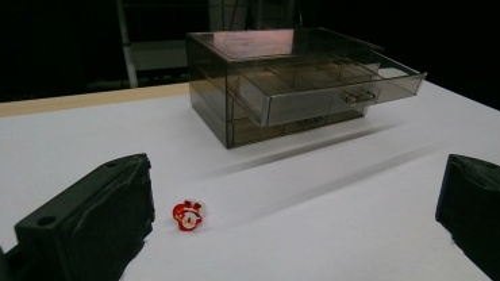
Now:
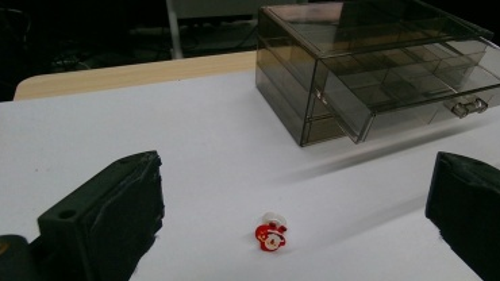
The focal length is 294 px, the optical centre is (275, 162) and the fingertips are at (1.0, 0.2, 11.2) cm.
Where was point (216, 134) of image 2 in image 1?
[149, 143]
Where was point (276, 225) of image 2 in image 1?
[190, 202]
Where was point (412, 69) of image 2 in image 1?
[318, 75]
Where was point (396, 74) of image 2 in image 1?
[305, 80]
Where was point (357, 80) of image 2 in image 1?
[268, 83]
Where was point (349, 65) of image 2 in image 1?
[261, 72]
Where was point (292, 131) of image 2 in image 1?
[221, 137]
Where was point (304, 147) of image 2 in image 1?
[231, 150]
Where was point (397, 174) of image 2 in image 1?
[316, 166]
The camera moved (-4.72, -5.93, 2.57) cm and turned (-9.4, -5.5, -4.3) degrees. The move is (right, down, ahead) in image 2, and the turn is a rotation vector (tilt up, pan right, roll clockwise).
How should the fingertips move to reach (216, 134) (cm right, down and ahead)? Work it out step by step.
Match in image 1: (149, 143)
Lens distortion: small
Corrected for the turn = (149, 143) rotated by (9.4, 5.5, 4.3) degrees = (182, 87)
Disparity in y = 87 − 134 = -47 px
Pixels from centre = 87 − 162 = -75 px
Depth = (focal length × move down − pixels from centre × move ahead) / disparity = (294 × (-5.93) − (-75) × 2.57) / (-47) = (-1743.42 − (-192.75)) / (-47) = -1550.67 / (-47) = 33.0 cm
Right of the camera = (x − centre x) × depth / focal length = (216 − 275) × 33.0 / 294 = -6.6 cm
Down from the camera = (y − centre y) × depth / focal length = (134 − 162) × 33.0 / 294 = -3.1 cm
Offset = (right, down, depth) − fingertips = (-6.6, -3.1, 33.0) − (1.0, 0.2, 11.2) = (-7.6, -3.3, 21.8) cm
Between the fingers? no
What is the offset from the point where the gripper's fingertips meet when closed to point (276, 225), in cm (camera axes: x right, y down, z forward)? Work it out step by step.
Match in image 1: (190, 202)
Lens distortion: small
Corrected for the turn = (190, 202) rotated by (9.4, 5.5, 4.3) degrees = (219, 148)
Disparity in y = 148 − 225 = -77 px
Pixels from centre = 148 − 162 = -14 px
Depth = (focal length × move down − pixels from centre × move ahead) / disparity = (294 × (-5.93) − (-14) × 2.57) / (-77) = (-1743.42 − (-35.98)) / (-77) = -1707.44 / (-77) = 22.2 cm
Right of the camera = (x − centre x) × depth / focal length = (276 − 275) × 22.2 / 294 = 0.1 cm
Down from the camera = (y − centre y) × depth / focal length = (225 − 162) × 22.2 / 294 = 4.8 cm
Offset = (right, down, depth) − fingertips = (0.1, 4.8, 22.2) − (1.0, 0.2, 11.2) = (-0.9, 4.6, 11.0) cm
Between the fingers? no
